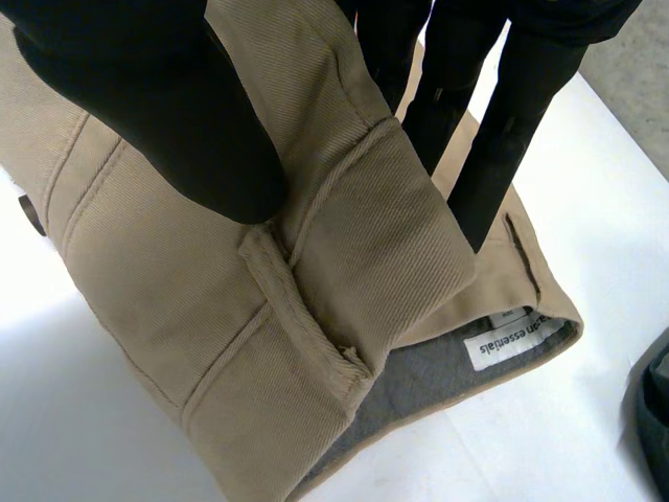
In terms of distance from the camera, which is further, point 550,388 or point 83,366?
point 550,388

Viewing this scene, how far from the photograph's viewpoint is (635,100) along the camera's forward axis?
21.56 inches

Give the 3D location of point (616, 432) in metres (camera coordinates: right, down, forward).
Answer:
(0.176, 0.114, 0.251)

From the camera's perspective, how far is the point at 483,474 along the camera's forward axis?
195 millimetres

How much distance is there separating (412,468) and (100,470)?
12.7 cm

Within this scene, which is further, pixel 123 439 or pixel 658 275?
pixel 658 275

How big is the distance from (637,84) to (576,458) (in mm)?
534

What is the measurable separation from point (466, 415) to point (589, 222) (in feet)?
0.829

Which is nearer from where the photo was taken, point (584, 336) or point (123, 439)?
point (123, 439)

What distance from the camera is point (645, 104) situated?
54.1 cm

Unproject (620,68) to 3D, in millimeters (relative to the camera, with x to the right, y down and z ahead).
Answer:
(390, -241, 550)

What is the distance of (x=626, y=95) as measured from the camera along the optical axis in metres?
0.553

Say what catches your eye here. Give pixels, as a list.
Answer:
- folded waistband [345, 242]
- white label [506, 337]

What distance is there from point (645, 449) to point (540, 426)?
3.36 inches

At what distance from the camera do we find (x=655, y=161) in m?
0.549

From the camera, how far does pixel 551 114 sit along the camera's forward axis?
1.477 ft

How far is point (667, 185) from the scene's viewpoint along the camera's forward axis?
0.533 m

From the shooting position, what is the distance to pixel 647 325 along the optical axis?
1.079 feet
